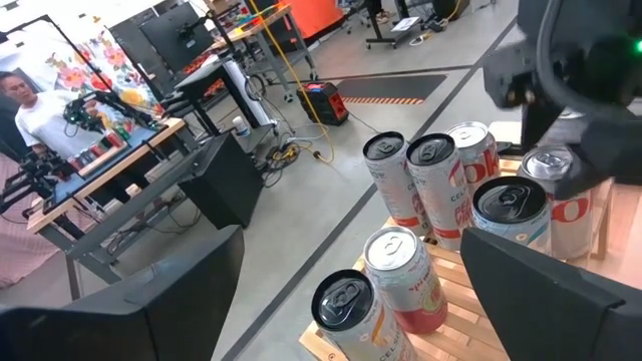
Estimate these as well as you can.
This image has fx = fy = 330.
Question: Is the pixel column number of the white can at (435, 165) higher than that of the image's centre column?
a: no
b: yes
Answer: b

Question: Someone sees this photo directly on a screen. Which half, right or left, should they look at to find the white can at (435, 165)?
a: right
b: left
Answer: a

